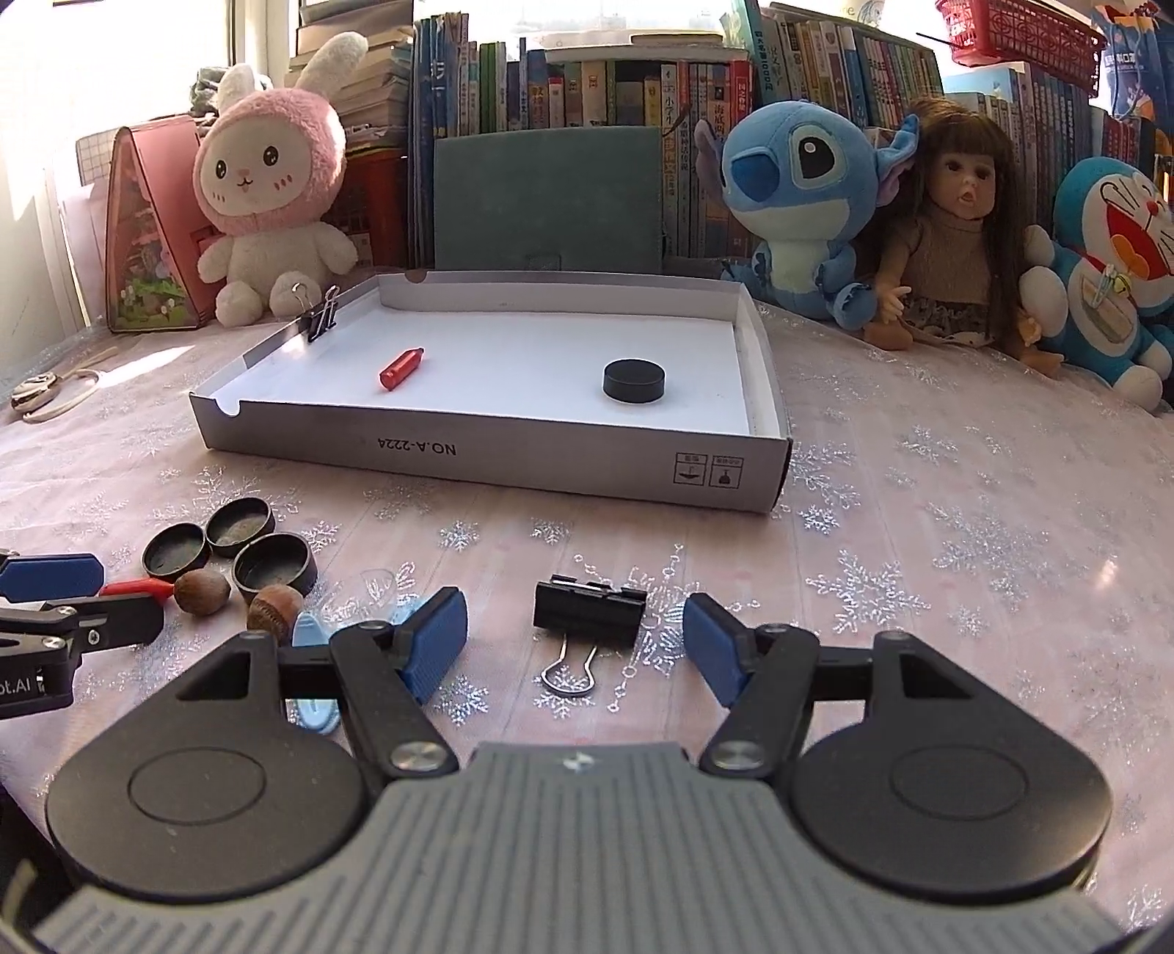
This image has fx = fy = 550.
**Question:** Which 3D move takes the black cap near (633, 380) to the grey cardboard tray near (500, 459), stated as camera left/right, up/down and forward/back distances?
(a) 61 mm to the left, 43 mm down, 65 mm back
(b) 61 mm to the right, 43 mm down, 65 mm back
(c) 61 mm to the right, 43 mm up, 65 mm back
(d) 61 mm to the left, 43 mm up, 65 mm back
**Answer:** a

**Question:** Moving the black binder clip toward the red crayon: up or down, as seen in the picture?
(a) up
(b) down
**Answer:** a

**Question:** The grey cardboard tray near (500, 459) stays where it is. Does the doll need to be moved left or right to reach it?
(a) left
(b) right
**Answer:** a

**Question:** hey, in this photo is the doll on the left or right side of the red crayon?
(a) right
(b) left
**Answer:** a

**Question:** Moving the doll toward the black cap near (633, 380): up or down, as seen in the picture?
(a) down
(b) up
**Answer:** a

